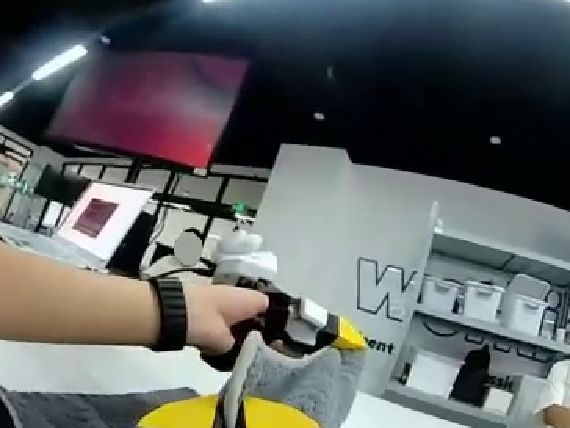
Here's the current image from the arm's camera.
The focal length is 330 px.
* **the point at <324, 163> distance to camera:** 3286mm
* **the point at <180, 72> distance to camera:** 827mm
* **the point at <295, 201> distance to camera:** 3213mm
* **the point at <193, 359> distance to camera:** 717mm
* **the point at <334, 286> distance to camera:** 2920mm
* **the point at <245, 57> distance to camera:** 829mm
